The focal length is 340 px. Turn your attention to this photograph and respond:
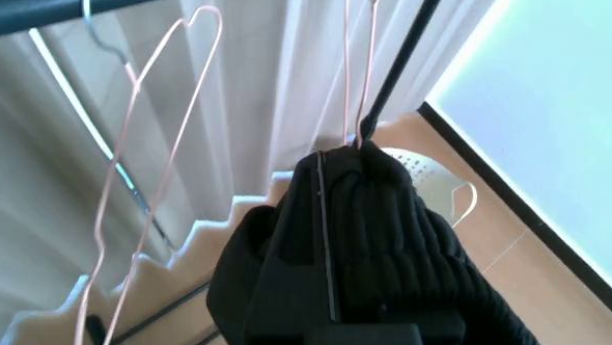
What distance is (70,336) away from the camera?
1102mm

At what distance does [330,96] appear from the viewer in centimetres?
118.7

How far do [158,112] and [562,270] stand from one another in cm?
176.1

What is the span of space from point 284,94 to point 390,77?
0.467 m

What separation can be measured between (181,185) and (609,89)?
1446mm

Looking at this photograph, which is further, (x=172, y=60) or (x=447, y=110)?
(x=447, y=110)

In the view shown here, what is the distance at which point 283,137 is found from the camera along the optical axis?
1235 mm

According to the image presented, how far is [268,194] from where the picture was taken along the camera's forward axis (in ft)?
4.788

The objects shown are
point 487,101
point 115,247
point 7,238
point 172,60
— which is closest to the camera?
point 172,60

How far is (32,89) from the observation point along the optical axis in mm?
529

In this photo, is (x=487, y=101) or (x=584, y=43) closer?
(x=584, y=43)

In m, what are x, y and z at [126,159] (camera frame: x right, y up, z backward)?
(-0.384, 0.028, -0.727)

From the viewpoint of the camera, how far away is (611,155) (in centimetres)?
122.0

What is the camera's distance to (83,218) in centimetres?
87.1

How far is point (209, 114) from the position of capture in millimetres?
824

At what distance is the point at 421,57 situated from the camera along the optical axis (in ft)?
4.443

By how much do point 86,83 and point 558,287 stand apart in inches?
72.40

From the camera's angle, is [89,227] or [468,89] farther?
[468,89]

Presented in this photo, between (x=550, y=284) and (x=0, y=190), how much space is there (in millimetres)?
1896

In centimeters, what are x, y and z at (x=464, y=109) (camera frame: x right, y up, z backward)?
(75.5, 30.1, -162.9)

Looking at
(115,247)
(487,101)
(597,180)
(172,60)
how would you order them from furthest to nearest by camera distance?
(487,101)
(597,180)
(115,247)
(172,60)

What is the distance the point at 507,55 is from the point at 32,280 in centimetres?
177.7

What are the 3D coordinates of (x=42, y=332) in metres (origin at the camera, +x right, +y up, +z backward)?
(-0.861, -0.520, -1.100)
